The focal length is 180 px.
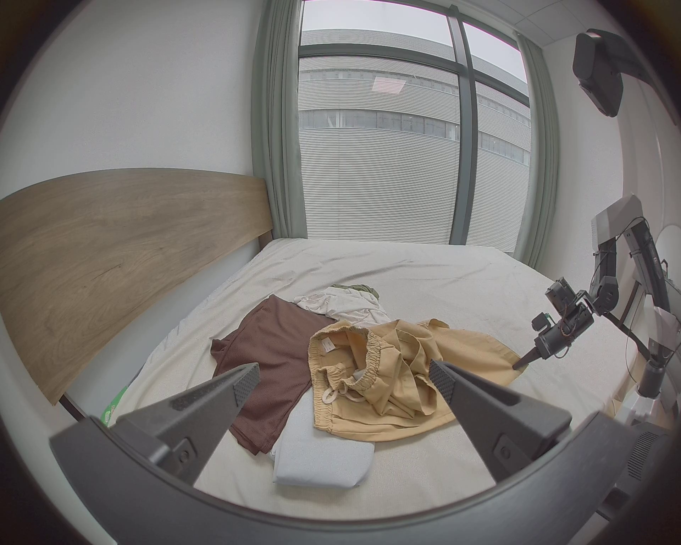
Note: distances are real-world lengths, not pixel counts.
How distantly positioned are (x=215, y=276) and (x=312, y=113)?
1371 mm

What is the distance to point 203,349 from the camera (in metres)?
0.381

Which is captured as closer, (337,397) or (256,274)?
(337,397)

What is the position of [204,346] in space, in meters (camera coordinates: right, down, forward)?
(-0.351, 0.190, 0.388)

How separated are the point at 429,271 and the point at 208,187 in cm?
109.4

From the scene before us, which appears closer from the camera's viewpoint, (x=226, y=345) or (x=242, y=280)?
(x=226, y=345)

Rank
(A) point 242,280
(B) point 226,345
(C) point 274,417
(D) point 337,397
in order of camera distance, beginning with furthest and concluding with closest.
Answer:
(A) point 242,280 → (B) point 226,345 → (D) point 337,397 → (C) point 274,417

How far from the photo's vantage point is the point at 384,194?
1394 millimetres

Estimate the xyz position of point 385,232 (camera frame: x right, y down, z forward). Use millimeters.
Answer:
(382, -340, 1504)

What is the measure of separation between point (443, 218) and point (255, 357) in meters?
1.708

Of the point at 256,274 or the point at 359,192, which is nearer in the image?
the point at 256,274

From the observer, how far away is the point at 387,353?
0.280 meters

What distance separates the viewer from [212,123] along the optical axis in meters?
0.636

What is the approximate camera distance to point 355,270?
856 millimetres

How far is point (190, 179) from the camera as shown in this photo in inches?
20.73

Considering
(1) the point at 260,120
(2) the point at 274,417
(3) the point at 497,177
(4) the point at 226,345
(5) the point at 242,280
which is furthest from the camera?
(3) the point at 497,177

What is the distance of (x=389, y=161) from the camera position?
1.294 metres

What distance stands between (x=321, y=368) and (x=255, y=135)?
150.8cm

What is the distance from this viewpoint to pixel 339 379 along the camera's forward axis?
304mm

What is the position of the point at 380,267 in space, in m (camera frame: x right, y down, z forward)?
(0.199, -0.031, 0.904)

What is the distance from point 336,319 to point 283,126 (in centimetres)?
130.3

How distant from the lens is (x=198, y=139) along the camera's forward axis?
57.2cm

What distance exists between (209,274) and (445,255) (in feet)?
4.430
